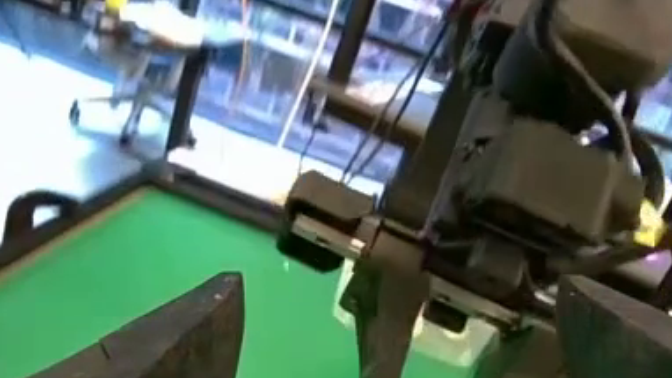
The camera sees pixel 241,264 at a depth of 0.701m.
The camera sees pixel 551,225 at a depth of 0.195m.
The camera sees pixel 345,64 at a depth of 1.168m.
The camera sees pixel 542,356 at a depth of 0.227m.
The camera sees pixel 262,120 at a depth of 3.462m.
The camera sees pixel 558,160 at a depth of 0.197m.
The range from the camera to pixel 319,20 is 3.333m.
